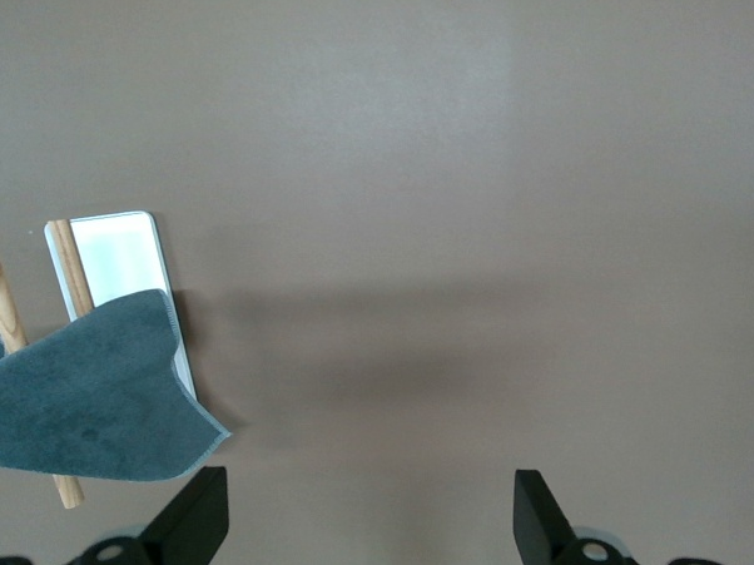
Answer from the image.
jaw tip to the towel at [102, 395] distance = 34.6 centimeters
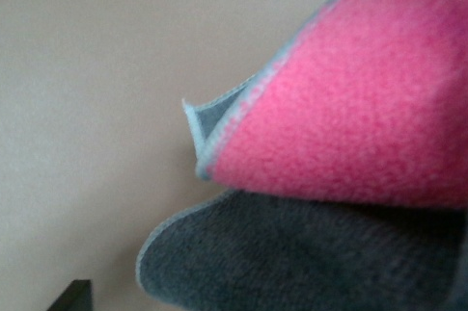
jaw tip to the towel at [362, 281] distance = 9.6 centimeters
